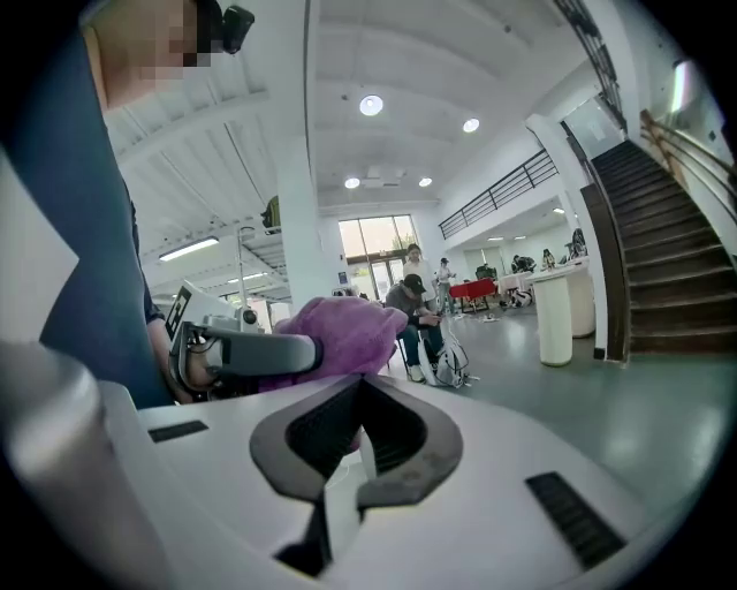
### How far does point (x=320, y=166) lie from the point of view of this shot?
Roughly 16.6 ft.

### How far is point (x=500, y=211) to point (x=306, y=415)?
23.2 ft or so.

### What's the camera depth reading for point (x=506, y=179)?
That's 13.6 ft.

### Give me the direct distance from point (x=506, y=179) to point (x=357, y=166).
It's about 16.5 ft.

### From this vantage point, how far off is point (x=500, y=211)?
About 15.6 ft from the camera.

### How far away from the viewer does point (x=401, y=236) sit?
Maybe 24.7 ft.

